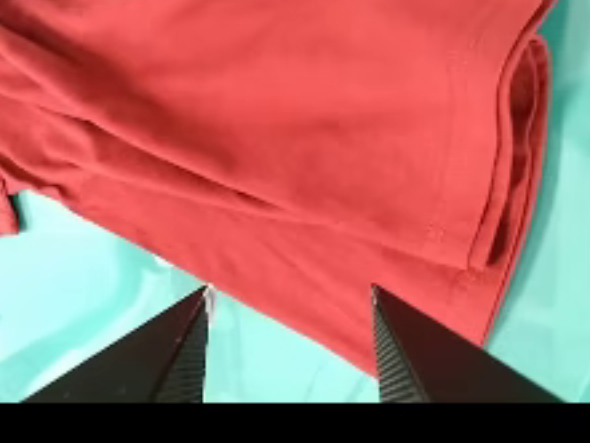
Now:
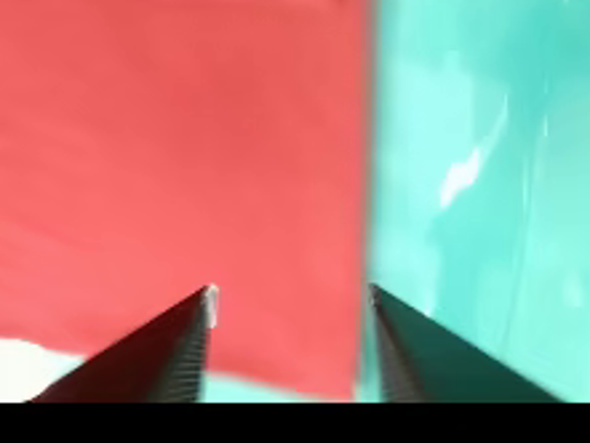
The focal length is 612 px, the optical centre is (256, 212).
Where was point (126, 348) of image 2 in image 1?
on the gripper
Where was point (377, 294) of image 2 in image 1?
on the gripper
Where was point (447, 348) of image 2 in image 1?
on the gripper
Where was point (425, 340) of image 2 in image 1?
on the gripper
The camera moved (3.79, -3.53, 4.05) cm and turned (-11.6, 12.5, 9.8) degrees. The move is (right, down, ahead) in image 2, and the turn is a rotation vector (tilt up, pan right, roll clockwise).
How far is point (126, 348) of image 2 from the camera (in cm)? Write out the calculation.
Same point in image 1: it moves with the camera, so can't triangulate
Depth ≈ 12.7 cm
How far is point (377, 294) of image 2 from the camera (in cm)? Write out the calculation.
Same point in image 1: it moves with the camera, so can't triangulate
Depth ≈ 15.9 cm
